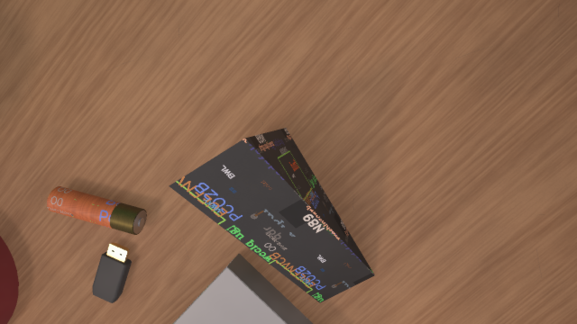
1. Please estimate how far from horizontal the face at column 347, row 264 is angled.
40°
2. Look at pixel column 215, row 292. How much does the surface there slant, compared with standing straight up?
90°
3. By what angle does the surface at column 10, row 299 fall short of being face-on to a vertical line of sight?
90°
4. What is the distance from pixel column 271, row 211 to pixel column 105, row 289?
162 mm
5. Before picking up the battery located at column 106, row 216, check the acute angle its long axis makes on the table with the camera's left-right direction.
12°
